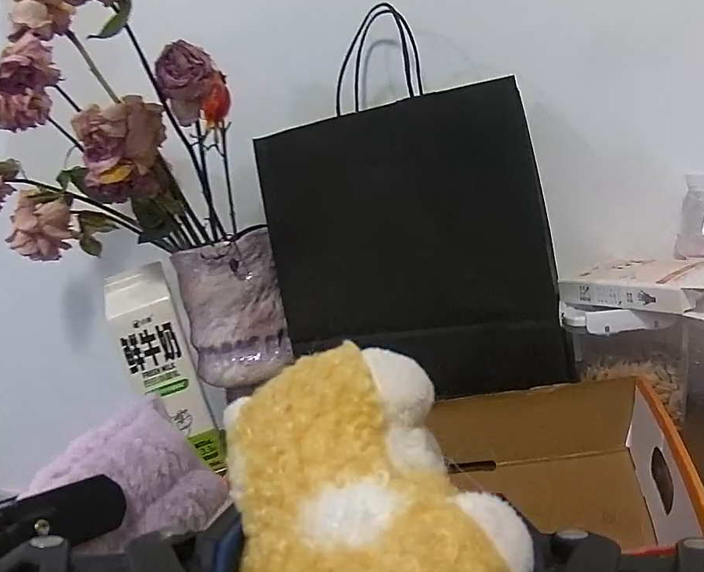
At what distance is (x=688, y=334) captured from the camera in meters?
0.463

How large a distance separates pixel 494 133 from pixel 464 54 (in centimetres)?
15.6

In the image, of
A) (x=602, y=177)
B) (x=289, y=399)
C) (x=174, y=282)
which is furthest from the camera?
(x=174, y=282)

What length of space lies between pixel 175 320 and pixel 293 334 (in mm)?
127

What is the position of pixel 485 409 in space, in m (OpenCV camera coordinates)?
(0.113, 0.104, 0.477)

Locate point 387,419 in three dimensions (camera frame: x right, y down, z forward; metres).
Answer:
(0.007, 0.025, 0.108)

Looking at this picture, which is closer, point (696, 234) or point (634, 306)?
point (634, 306)

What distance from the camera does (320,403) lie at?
0.112 m

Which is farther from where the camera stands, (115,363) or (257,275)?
(115,363)

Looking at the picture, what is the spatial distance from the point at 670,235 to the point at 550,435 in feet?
0.782

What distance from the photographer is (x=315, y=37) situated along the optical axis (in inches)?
23.51

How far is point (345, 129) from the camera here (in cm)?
50.0

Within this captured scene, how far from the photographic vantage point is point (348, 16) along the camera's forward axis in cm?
57.9

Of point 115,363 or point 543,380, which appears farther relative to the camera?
point 115,363

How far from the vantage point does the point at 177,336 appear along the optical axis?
581 millimetres

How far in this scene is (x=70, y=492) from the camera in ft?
0.495

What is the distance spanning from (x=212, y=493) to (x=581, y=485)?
32.7 centimetres

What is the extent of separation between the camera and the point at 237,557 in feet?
0.300

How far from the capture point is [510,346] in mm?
479

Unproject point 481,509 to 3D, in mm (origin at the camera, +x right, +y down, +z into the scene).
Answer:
(22, 38, 91)

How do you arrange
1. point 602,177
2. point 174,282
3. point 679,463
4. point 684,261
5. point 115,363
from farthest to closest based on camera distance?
point 115,363, point 174,282, point 602,177, point 684,261, point 679,463

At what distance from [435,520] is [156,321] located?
531 millimetres

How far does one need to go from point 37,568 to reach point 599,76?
1.896 ft
